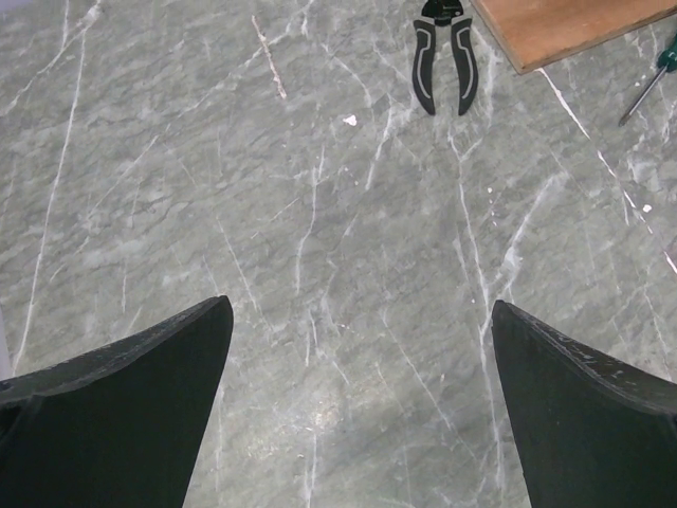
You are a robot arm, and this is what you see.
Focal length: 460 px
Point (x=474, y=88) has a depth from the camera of 40.0 centimeters.
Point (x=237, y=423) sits 33.8 centimeters from the camera.
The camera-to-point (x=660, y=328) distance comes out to 32.0 centimeters.
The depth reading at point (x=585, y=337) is 32.5 centimeters.
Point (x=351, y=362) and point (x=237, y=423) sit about 9.4 centimeters from each other.
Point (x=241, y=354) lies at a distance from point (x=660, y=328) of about 31.7 centimeters.
